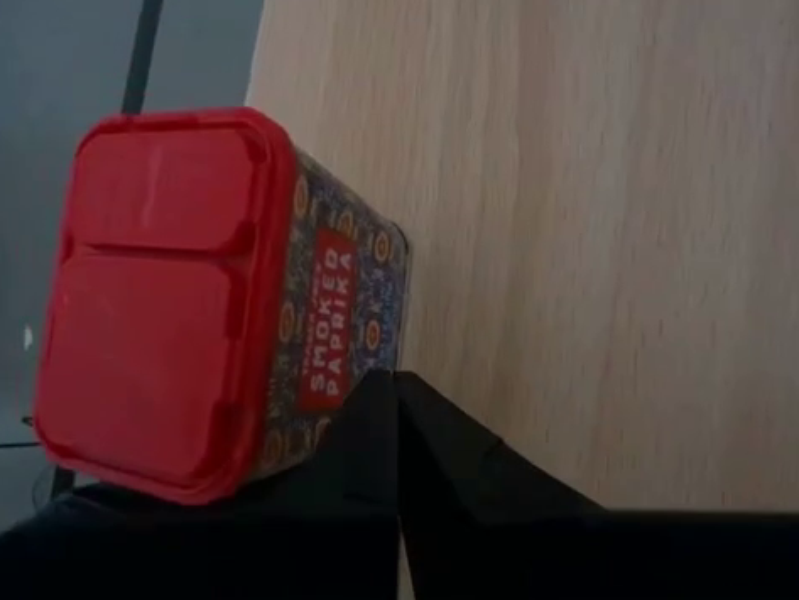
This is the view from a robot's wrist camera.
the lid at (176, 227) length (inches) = 2.4
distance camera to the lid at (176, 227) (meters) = 0.086
